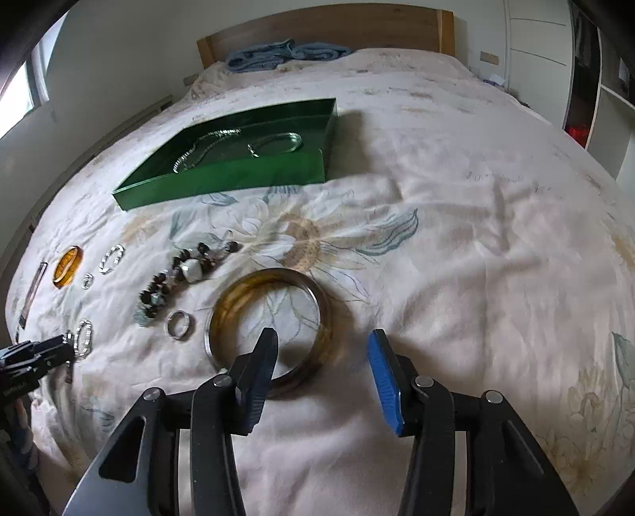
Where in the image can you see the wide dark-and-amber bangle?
[323,315]

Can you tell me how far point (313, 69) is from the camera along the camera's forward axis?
0.939 meters

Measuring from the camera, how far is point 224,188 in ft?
0.764

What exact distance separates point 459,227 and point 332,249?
94 millimetres

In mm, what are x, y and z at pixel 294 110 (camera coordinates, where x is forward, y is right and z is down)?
(343, -48, -266)

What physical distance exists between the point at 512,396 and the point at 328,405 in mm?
99

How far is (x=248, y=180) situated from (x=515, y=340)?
0.256 meters

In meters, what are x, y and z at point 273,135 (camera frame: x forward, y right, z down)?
(0.307, -0.071, -0.192)

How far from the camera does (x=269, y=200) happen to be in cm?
20.6

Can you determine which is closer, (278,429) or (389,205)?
(278,429)

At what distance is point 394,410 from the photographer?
0.209 feet

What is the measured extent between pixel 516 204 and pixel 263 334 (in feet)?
0.754

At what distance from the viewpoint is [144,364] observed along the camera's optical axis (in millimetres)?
124

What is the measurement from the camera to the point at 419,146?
9.30 inches

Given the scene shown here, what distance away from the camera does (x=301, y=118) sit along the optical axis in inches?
13.66

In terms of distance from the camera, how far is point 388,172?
209 millimetres

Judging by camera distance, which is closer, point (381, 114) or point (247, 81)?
point (381, 114)
